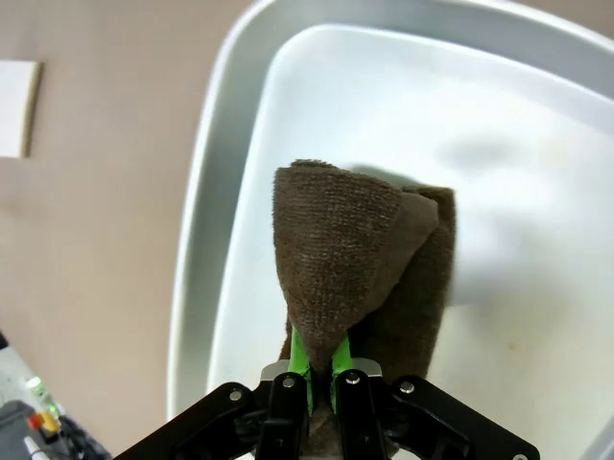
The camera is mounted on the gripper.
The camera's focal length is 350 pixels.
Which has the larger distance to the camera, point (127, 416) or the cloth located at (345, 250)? Point (127, 416) is farther.
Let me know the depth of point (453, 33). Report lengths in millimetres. 130 millimetres, roughly.
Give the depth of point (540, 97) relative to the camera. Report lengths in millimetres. Around 125 millimetres.
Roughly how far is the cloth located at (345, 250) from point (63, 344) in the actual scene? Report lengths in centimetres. It comes to 36.5 centimetres.
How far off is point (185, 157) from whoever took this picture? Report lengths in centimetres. Roughly 20.4 centimetres from the viewpoint.
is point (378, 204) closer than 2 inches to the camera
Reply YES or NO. NO
